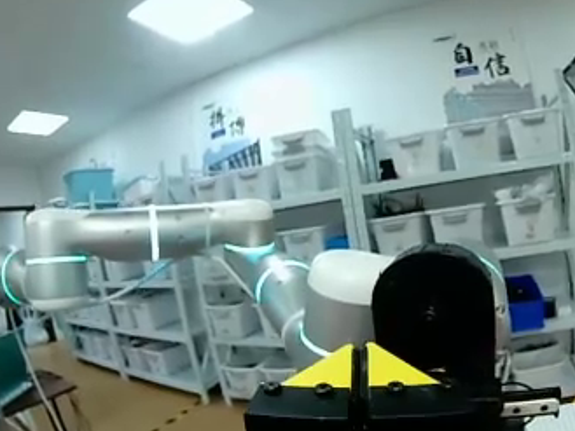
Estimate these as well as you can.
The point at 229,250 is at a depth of 70 centimetres.
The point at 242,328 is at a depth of 232 centimetres.
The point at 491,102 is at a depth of 196 centimetres.
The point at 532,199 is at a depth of 142 centimetres.
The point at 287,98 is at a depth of 269 centimetres.
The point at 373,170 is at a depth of 220 centimetres.
